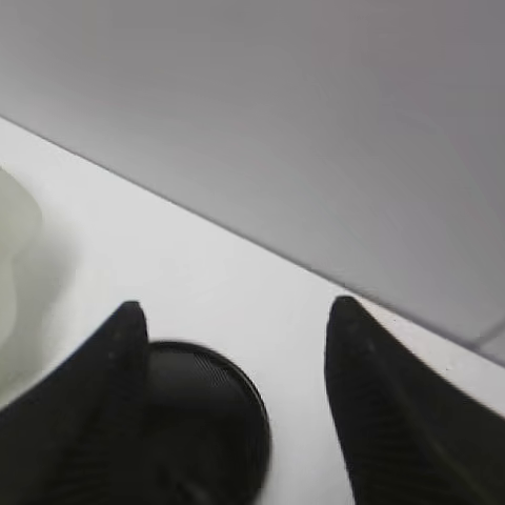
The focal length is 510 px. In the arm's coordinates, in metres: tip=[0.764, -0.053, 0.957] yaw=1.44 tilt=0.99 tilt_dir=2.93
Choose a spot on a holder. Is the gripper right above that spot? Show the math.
Holder: at (214, 422)
Spot straight below the gripper: (198, 458)
Gap right in the image ≈ 0.007 m
Gap up in the image ≈ 0.017 m
Image right, in the arm's axes = (cos(yaw), sin(yaw)) = (cos(1.44), sin(1.44)) = (0.130, 0.991)
Image up, in the arm's axes = (-sin(yaw), cos(yaw)) = (-0.991, 0.130)
Move = gap right × image right + gap up × image up = 0.007 × (0.130, 0.991) + 0.017 × (-0.991, 0.130) = (-0.016, 0.009) m
Goal = tip + move = (0.764, -0.053) + (-0.016, 0.009) = (0.748, -0.044) m
Length of the move = √((-0.016)² + 0.009²) = 0.018 m
Lined up (within 0.02 m)? 0.018 < 0.02, so yes
